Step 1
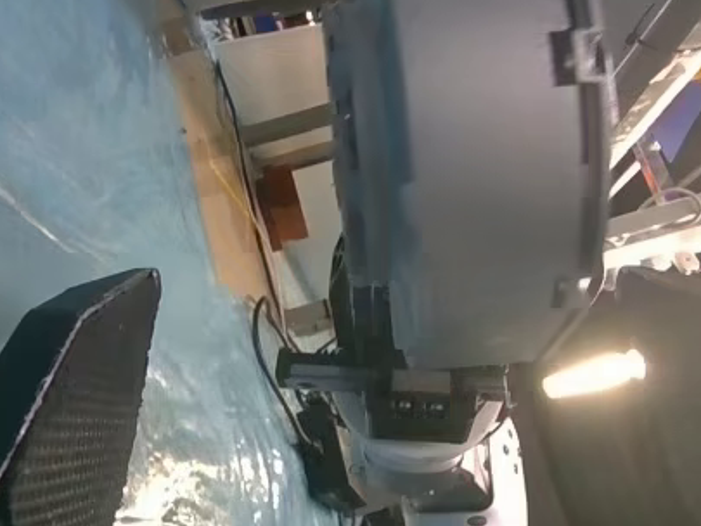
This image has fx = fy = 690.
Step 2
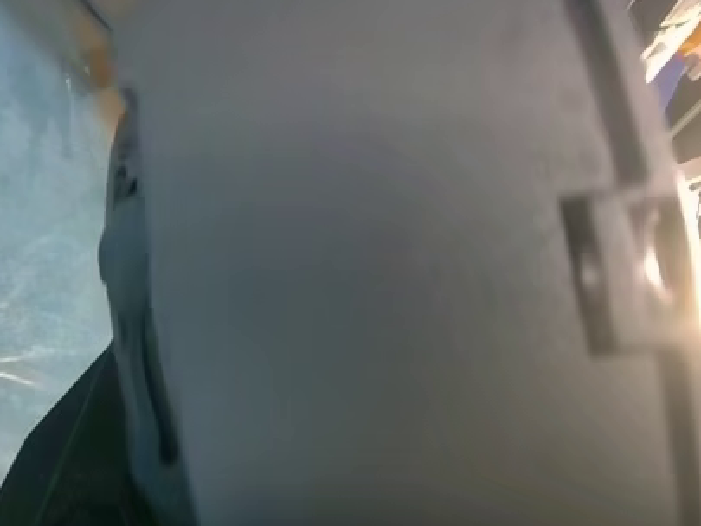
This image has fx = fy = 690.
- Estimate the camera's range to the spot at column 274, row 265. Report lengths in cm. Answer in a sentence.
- I'd estimate 5.8 centimeters.
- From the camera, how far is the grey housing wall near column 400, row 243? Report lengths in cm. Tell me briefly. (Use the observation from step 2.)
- 5.8 centimeters.
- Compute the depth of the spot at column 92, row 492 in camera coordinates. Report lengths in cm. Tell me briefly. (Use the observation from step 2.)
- Somewhere near 6.6 centimeters.
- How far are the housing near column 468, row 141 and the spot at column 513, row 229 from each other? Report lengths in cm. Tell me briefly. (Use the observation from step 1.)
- ~1.5 centimeters
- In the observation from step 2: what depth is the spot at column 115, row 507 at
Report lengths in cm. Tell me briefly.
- Roughly 6.8 centimeters from the viewpoint.
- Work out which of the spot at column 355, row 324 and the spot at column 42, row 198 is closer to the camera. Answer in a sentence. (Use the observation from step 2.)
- The nearer one is the spot at column 355, row 324.
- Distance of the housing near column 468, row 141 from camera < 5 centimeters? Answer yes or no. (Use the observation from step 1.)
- No.
